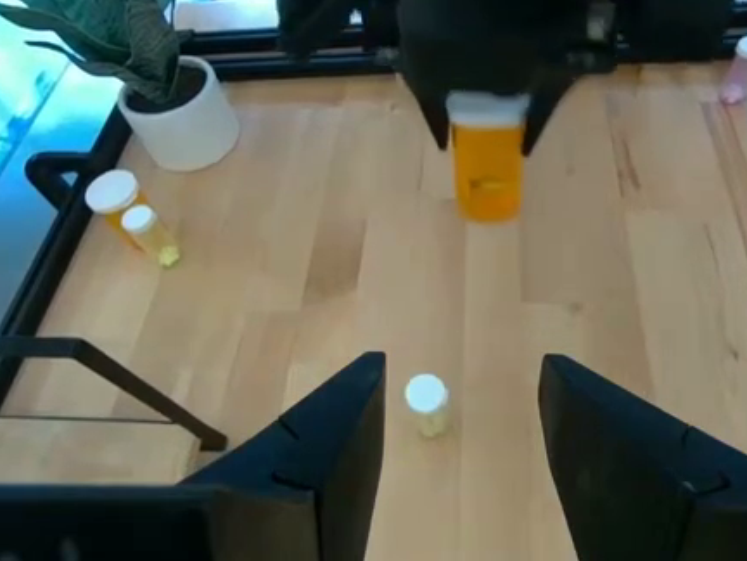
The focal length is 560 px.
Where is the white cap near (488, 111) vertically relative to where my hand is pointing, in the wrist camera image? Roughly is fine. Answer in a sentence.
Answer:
It's 0.04 meters up.
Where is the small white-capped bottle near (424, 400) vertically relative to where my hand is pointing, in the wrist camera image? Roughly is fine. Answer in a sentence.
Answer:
It's 0.14 meters down.
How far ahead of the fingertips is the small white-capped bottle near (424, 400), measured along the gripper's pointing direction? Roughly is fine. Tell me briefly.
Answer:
0.22 meters along the approach axis.
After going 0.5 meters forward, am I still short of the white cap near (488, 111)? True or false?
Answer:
false
